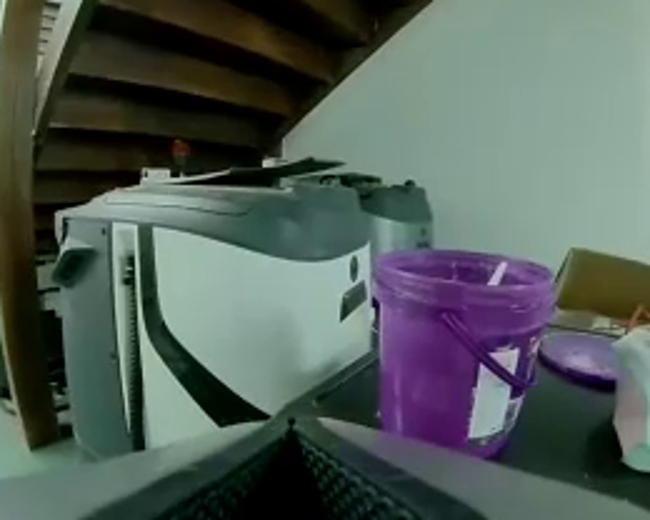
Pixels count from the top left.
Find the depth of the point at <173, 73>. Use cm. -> 131 cm from the camera.
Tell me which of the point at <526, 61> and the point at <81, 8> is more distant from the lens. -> The point at <526, 61> is the more distant one.
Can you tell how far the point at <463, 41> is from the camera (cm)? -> Looks like 143 cm.
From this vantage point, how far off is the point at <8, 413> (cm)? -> 146 cm, roughly.
